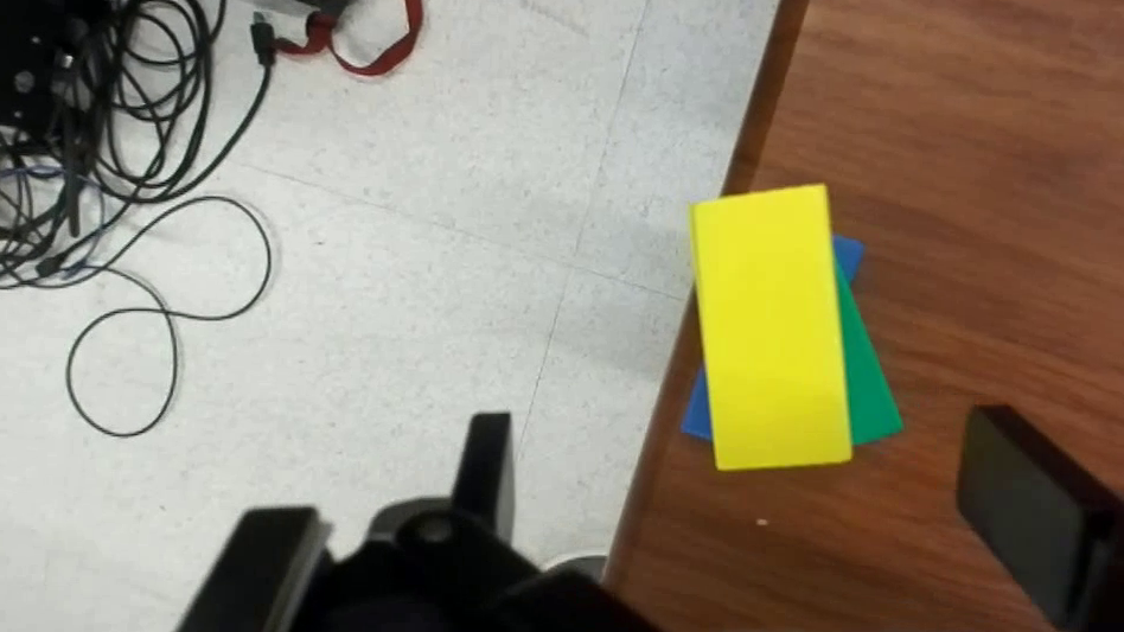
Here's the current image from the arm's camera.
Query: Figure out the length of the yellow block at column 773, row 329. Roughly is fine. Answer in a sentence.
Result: The span of the yellow block at column 773, row 329 along its longest direction is 58 mm.
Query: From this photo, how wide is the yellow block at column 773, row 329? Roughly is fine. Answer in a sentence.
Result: Side to side, the width of the yellow block at column 773, row 329 is about 29 mm.
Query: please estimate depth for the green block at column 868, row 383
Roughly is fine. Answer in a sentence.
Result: The estimated depth of the green block at column 868, row 383 from the camera is 196 mm.
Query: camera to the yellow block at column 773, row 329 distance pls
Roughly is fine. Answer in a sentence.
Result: In camera coordinates, the yellow block at column 773, row 329 has a depth of 185 mm.
